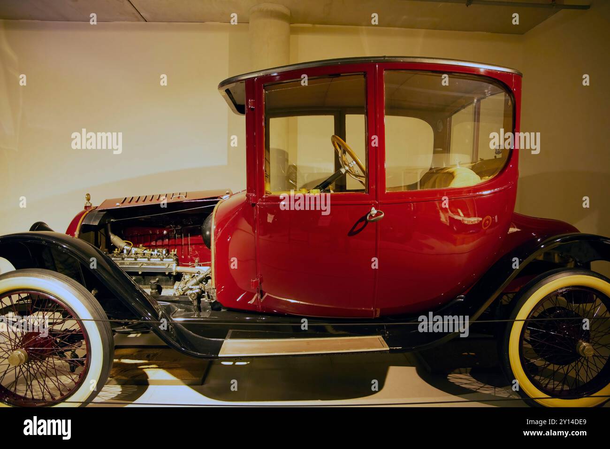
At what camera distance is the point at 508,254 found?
1876mm

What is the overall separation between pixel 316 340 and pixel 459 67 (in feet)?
5.56

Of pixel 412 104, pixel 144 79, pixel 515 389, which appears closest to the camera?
pixel 515 389

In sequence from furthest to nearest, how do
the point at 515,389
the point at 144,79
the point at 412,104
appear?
the point at 144,79 > the point at 412,104 > the point at 515,389

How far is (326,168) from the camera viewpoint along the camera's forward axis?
7.02 feet

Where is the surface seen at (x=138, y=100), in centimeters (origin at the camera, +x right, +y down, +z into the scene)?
(-191, -142, 366)

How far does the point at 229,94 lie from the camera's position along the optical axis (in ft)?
6.70

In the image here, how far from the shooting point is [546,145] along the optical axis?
11.2ft

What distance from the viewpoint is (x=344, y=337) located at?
182 cm

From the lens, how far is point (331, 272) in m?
1.87

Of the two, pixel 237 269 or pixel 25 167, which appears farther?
pixel 25 167

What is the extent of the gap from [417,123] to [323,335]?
156 cm

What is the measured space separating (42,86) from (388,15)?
3.95 metres

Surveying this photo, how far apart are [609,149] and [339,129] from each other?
262 centimetres

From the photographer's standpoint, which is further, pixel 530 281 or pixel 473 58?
pixel 473 58

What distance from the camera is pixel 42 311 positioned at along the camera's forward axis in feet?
5.63

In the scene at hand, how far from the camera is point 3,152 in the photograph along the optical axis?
12.0 ft

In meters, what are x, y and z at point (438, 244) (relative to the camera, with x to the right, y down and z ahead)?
(0.77, 0.12, 1.84)

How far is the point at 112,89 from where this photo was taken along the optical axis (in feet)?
12.0

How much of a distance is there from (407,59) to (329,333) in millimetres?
1582

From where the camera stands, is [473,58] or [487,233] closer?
[487,233]

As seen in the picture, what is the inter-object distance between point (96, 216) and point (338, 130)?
5.95 feet
